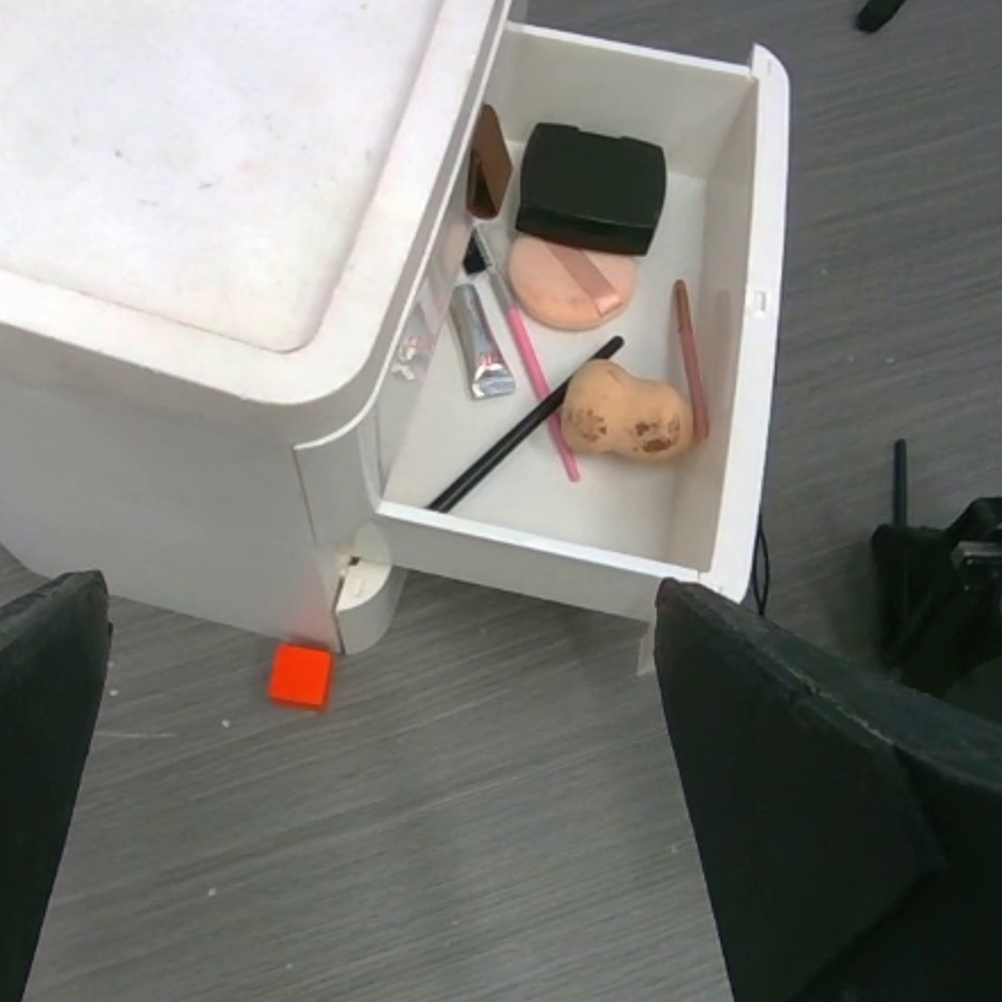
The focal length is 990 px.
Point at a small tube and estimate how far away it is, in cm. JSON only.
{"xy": [491, 380], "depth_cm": 42.8}
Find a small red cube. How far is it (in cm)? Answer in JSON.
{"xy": [305, 664], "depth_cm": 44.2}
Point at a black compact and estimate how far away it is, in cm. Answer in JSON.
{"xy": [591, 180], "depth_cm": 44.5}
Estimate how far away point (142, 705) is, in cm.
46.0
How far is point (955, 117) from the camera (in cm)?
60.3
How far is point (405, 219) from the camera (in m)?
0.269
